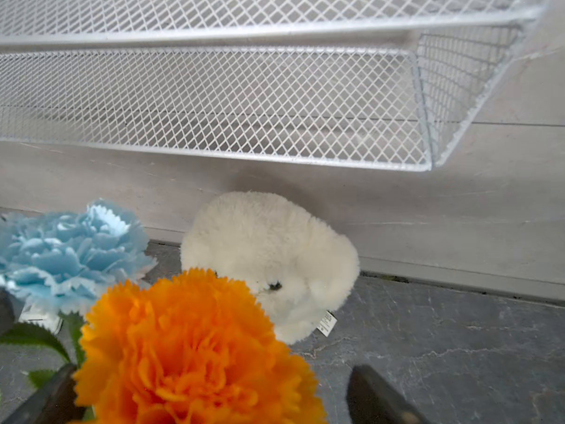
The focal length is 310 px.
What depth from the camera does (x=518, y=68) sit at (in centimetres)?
27.0

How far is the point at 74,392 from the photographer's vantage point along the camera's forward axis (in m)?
0.075

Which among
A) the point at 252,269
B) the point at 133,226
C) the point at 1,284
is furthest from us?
the point at 252,269

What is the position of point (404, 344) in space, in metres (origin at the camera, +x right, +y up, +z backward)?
(0.142, -0.151, -0.429)

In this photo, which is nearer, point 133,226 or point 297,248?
point 133,226

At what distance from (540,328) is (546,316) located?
0.059ft

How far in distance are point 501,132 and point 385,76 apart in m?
0.138

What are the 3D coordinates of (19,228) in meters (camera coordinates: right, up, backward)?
(-0.094, -0.006, -0.096)

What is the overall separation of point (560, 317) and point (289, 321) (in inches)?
14.39

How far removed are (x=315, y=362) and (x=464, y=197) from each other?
0.802 ft

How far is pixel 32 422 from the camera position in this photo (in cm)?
6.0

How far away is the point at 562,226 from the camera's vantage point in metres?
0.405

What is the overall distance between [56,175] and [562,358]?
0.686m

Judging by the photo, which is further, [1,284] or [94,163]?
[94,163]

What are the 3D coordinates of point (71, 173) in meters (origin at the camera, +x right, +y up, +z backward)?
(-0.315, 0.053, -0.415)

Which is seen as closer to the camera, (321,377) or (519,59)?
(519,59)

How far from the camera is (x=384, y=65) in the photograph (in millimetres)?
243

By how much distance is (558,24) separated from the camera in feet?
0.806

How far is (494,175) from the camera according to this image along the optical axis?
1.165ft

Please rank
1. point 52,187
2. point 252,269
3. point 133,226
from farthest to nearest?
1. point 52,187
2. point 252,269
3. point 133,226

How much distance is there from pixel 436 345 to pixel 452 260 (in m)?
0.109

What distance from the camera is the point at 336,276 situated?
0.266 metres

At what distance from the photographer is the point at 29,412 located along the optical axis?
0.063 m
